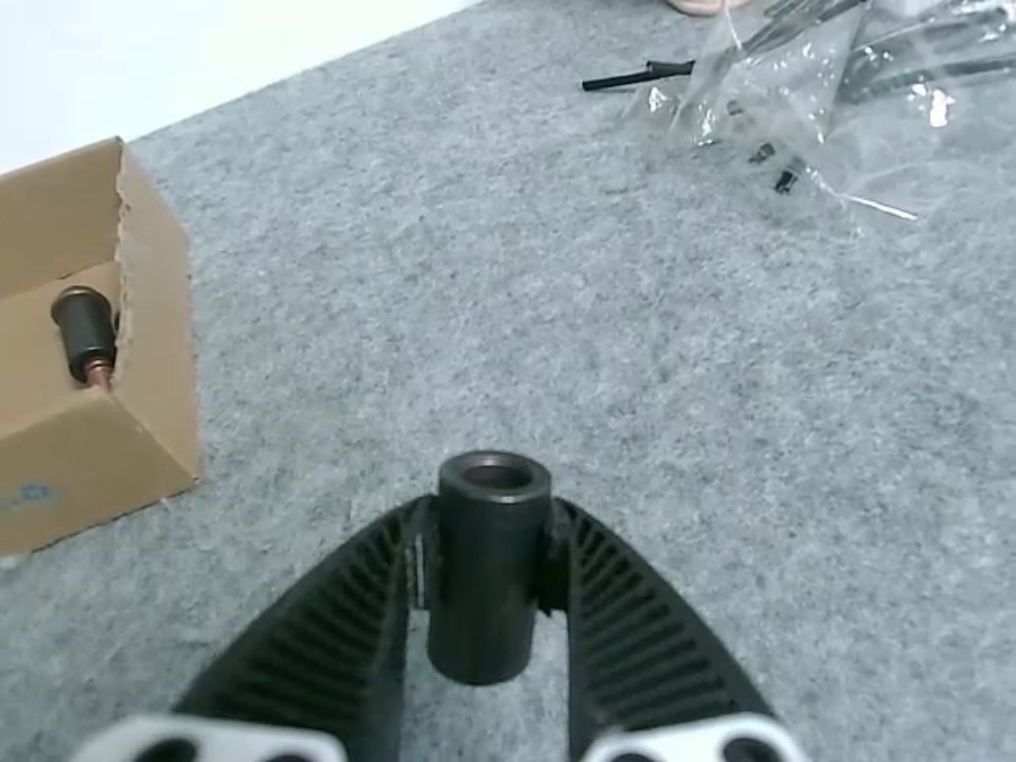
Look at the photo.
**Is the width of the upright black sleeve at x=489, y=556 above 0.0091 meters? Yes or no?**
Yes

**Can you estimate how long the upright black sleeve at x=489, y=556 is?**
Approximately 0.042 meters

